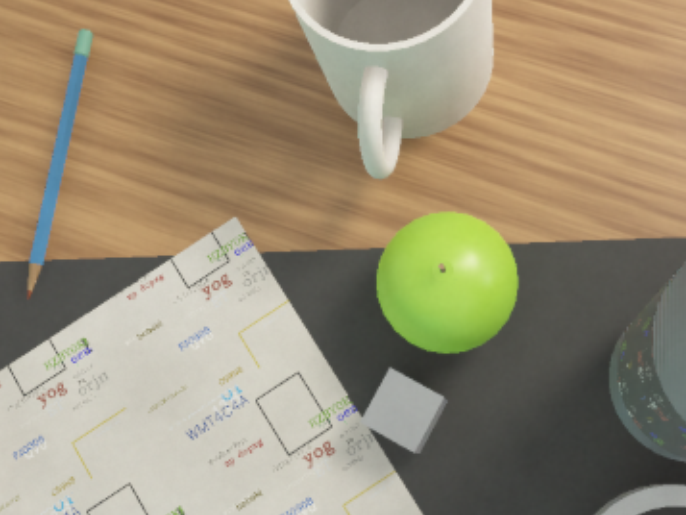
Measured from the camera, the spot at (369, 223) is five hundred twelve millimetres away.
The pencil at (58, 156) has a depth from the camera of five hundred thirty-seven millimetres.
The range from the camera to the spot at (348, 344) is five hundred millimetres.
